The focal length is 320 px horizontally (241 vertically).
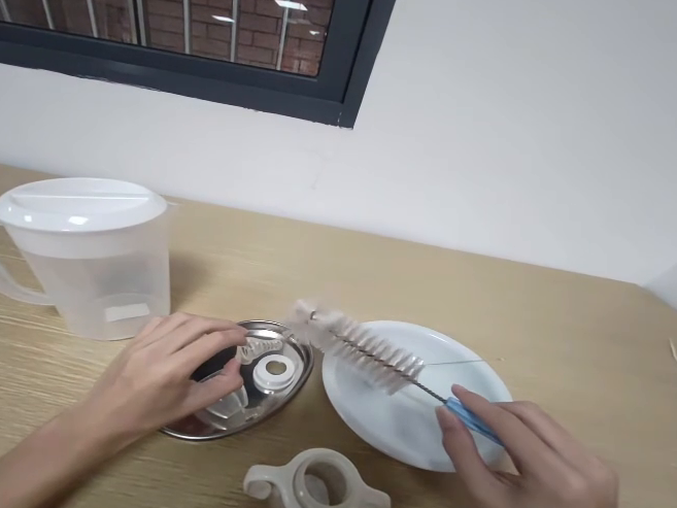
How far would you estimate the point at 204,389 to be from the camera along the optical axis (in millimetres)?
238

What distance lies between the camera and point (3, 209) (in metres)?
0.241

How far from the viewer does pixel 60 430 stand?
0.646 ft

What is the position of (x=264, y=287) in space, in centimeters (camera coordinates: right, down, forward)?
(-12.2, 7.3, 51.0)

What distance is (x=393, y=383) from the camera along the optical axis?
0.823 ft

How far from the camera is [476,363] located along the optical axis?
0.378 metres

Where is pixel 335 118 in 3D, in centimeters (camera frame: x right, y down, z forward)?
(-0.8, -36.1, 66.5)

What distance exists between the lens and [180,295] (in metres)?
0.459

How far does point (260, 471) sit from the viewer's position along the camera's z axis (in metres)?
0.207

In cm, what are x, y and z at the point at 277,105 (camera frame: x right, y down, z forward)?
(-12.5, -39.5, 65.8)

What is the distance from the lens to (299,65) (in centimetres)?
127.7

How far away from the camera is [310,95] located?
0.648m
